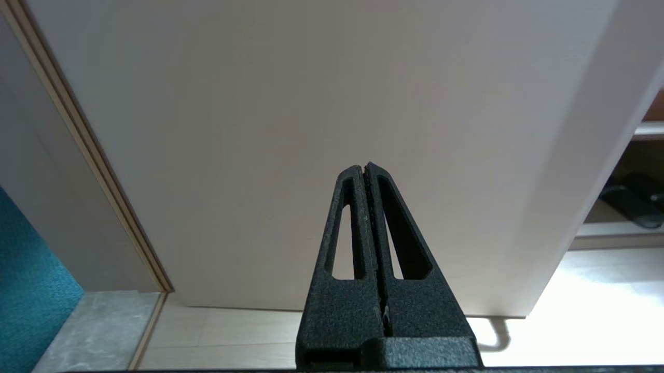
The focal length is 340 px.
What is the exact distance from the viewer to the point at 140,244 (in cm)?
82.7

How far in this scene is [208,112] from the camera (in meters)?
0.571

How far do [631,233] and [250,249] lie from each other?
1124 mm

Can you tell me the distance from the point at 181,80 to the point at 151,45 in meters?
0.062

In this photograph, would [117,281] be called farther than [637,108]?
Yes

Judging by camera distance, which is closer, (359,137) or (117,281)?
(359,137)

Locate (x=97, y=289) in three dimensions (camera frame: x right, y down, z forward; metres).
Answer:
(-0.671, 0.274, 0.962)

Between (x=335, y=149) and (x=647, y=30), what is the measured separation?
1.532 feet

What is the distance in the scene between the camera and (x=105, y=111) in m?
0.585

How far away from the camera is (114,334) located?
33.94 inches

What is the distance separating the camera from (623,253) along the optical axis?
40.57 inches

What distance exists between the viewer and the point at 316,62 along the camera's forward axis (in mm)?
507

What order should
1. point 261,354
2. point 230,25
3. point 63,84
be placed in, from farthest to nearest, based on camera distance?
point 261,354 > point 63,84 > point 230,25

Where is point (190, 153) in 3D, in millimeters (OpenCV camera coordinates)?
(-262, -75, 625)

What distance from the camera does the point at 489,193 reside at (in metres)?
0.634

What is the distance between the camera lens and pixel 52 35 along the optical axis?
0.512m

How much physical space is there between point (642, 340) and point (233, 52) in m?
1.143

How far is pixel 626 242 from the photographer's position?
103.0 centimetres

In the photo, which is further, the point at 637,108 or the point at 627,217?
the point at 627,217

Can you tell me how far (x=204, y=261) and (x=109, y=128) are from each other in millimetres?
360

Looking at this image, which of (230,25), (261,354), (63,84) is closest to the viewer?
(230,25)

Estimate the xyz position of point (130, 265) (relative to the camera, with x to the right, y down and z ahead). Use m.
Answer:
(-0.529, 0.189, 0.885)

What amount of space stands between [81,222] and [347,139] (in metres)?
0.675
